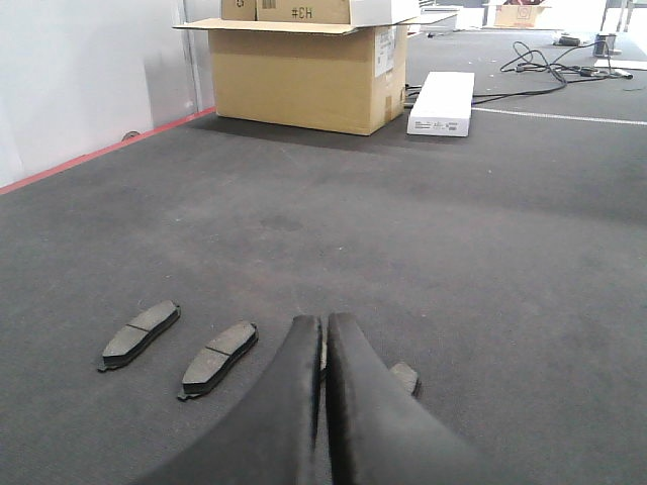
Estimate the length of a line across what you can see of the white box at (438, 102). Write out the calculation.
True size ≈ 13.6 cm
Endpoints: (416, 101), (470, 105)
Apparent size = √((470 − 416)² + (105 − 101)²) = 54 px
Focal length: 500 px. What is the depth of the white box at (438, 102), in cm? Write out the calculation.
Distance from the camera = focal length × true size / apparent size = 500 × 13.6 / 54 = 125.9 cm
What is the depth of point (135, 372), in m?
0.501
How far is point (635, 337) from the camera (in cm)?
52.9
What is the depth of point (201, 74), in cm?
146.8
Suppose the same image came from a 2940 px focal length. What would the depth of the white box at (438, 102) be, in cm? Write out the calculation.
Distance from the camera = focal length × true size / apparent size = 2940 × 13.6 / 54 = 740.4 cm
